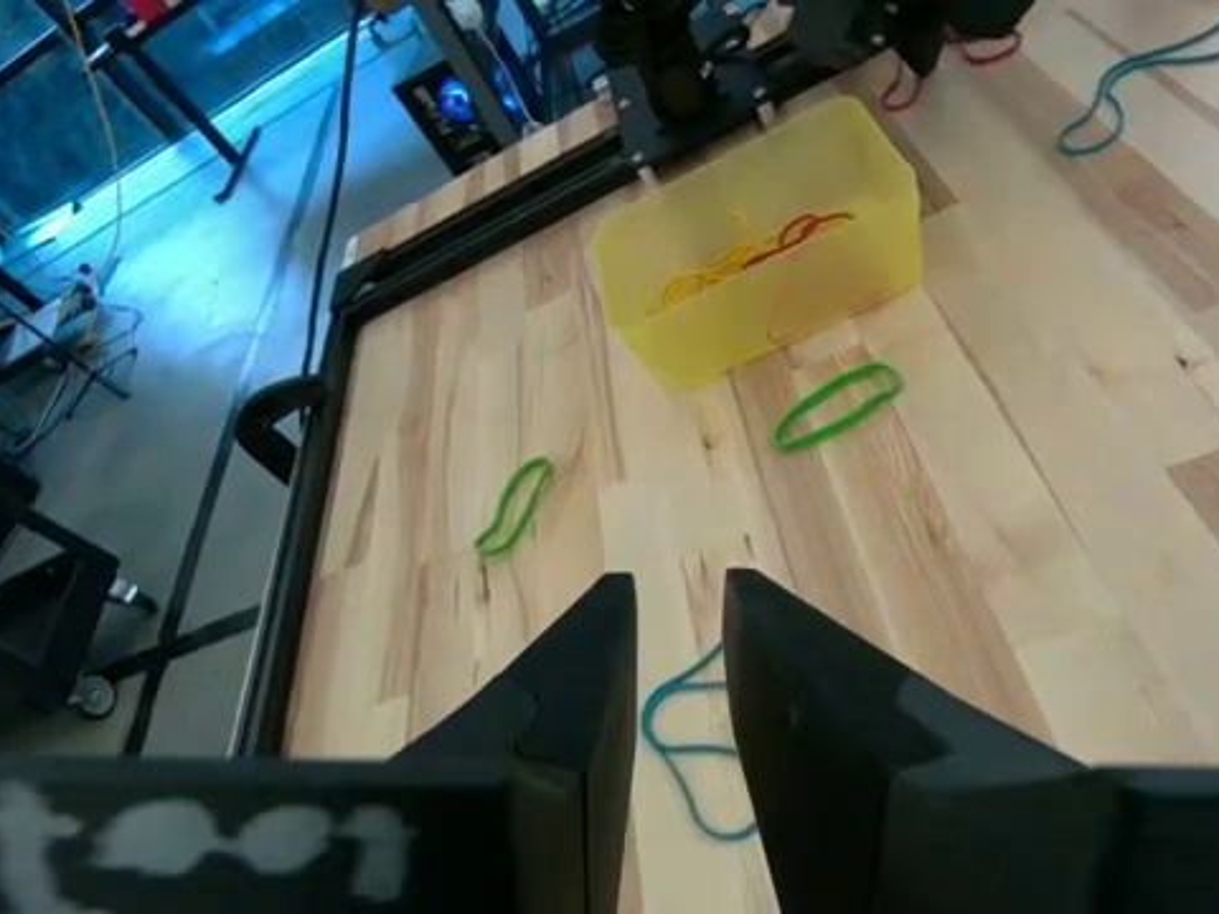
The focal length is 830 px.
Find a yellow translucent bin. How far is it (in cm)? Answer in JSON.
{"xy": [821, 166], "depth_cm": 53.8}
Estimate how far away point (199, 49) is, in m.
4.26
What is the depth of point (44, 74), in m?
3.98
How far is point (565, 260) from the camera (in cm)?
68.5
